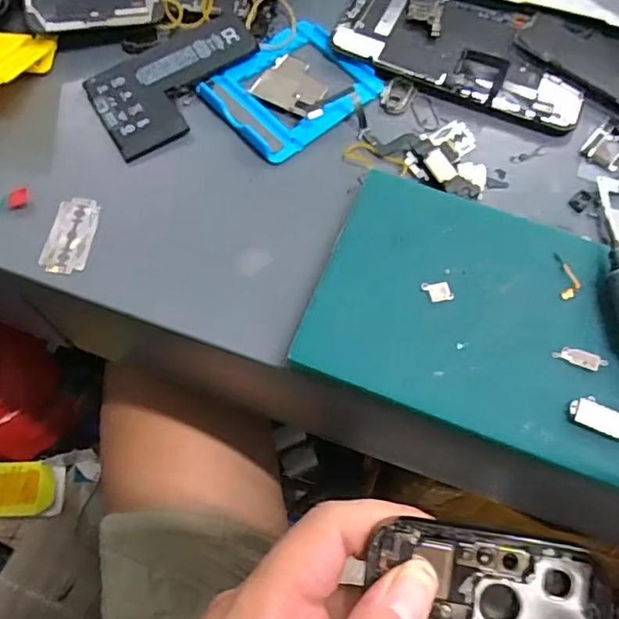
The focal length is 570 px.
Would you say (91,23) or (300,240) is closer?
(300,240)

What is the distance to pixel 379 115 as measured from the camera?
31.6cm

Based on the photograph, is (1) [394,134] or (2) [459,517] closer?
(1) [394,134]

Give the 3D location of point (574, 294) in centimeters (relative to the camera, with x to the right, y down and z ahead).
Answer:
(11.9, -0.7, 25.7)

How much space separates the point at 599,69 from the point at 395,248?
0.177 m

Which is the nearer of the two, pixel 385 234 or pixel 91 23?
pixel 385 234

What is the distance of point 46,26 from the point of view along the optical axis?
315mm

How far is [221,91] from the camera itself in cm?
31.3

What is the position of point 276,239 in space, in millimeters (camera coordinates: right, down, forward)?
(-16, -35, 284)

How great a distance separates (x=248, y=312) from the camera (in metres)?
0.268

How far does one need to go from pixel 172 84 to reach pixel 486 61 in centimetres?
17.0

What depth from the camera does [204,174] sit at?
0.977 feet

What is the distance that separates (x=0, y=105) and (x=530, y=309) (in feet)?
0.975

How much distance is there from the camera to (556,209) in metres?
0.294

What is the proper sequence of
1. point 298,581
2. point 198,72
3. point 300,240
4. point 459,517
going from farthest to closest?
point 459,517, point 198,72, point 300,240, point 298,581

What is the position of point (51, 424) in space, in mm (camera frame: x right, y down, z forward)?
(-389, 174, 865)

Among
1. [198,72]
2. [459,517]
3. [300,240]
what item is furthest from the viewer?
[459,517]

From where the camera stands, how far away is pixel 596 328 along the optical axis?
25.1cm

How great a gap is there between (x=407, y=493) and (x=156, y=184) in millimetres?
530

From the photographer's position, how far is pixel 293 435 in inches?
27.05

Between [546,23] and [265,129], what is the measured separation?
0.182 meters

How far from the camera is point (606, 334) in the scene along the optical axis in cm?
25.0

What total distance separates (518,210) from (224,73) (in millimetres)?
177
